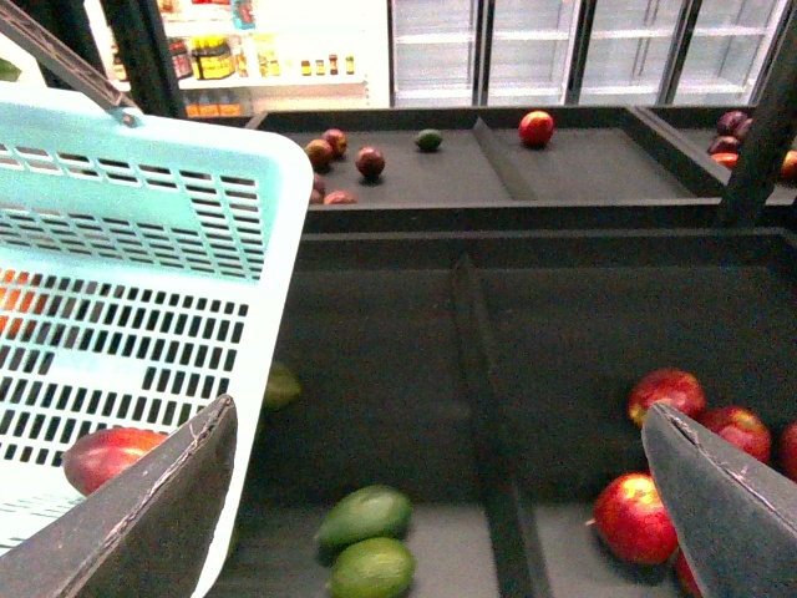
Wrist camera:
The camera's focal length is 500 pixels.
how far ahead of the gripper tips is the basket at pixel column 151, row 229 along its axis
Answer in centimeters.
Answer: Approx. 32.9 centimeters.
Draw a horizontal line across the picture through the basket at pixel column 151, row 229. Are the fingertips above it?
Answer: No.
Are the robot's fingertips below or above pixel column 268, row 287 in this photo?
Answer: In the photo, the robot's fingertips are below pixel column 268, row 287.
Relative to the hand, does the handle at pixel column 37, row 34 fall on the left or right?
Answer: Left!
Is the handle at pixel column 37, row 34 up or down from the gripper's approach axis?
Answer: To aim directly at the handle at pixel column 37, row 34, the end effector must shift, in its own frame, up.
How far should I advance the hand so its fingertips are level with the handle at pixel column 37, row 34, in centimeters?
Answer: 23.0 centimeters along the approach axis.
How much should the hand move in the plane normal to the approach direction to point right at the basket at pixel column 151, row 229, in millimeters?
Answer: Shift 226 millimeters to the left and 89 millimeters down.
